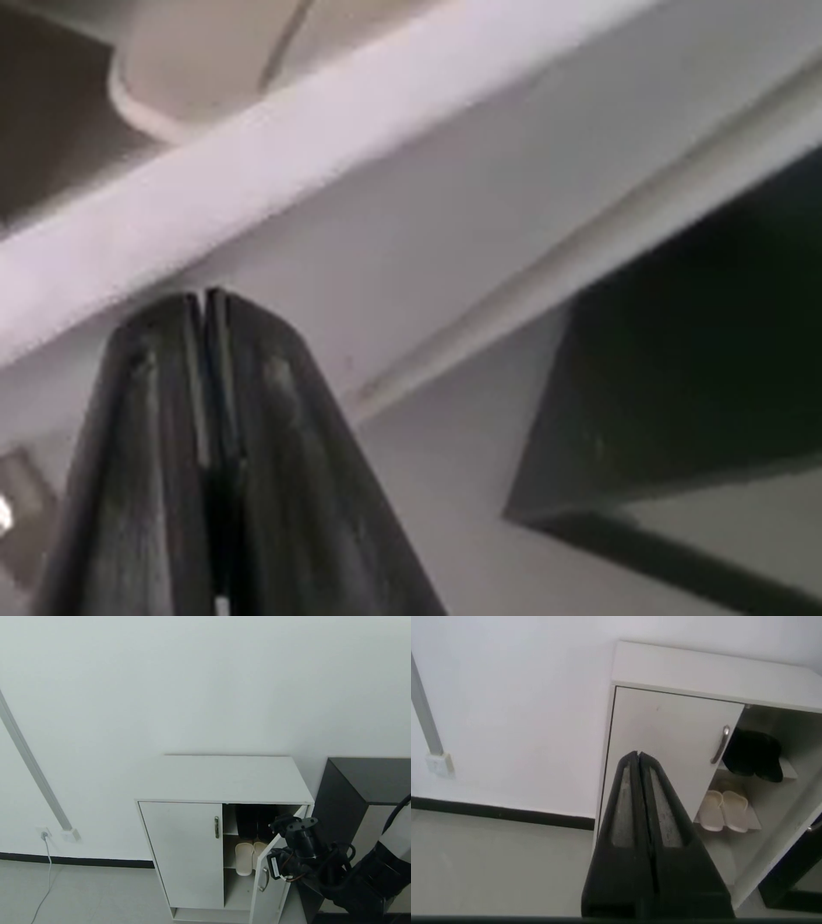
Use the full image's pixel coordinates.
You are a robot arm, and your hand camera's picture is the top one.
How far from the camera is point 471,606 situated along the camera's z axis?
1.026 m

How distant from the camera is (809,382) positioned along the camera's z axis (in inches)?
25.79

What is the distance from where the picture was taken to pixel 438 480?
1.049 m

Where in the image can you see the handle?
(9, 495)

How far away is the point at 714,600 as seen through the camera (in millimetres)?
1068

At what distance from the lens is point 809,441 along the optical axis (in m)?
0.629
